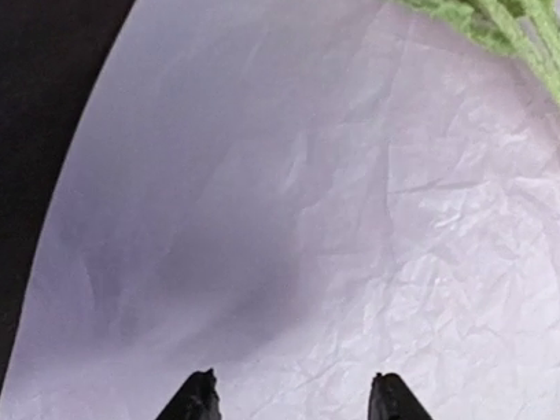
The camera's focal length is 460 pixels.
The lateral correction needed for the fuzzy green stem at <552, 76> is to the right.
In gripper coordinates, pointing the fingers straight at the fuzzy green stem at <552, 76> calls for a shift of 6.6 cm to the right and 6.2 cm up.
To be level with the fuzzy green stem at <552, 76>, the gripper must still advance 4.1 cm.
